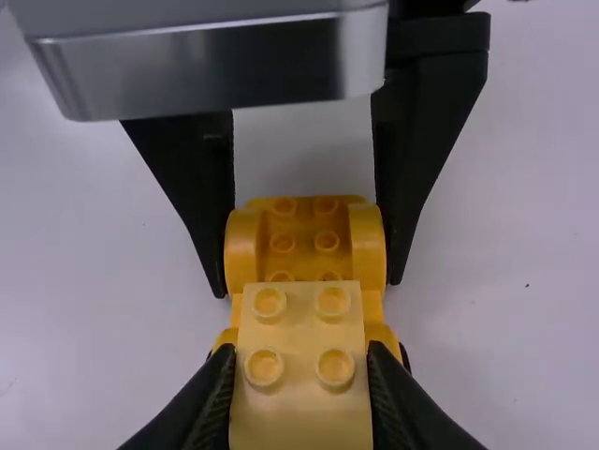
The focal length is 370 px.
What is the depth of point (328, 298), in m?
0.10
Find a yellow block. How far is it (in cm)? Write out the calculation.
Position in the image: (300, 396)
Endpoints: (237, 365), (365, 365)
Span in pixels = 365 − 237 = 128 px
Physical span ≈ 3.1 cm
Distance = focal length × physical span ÷ span in pixels = 370 × 3.1 ÷ 128 = 9.0 cm
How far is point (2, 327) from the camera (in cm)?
15.1
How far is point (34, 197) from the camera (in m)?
0.19
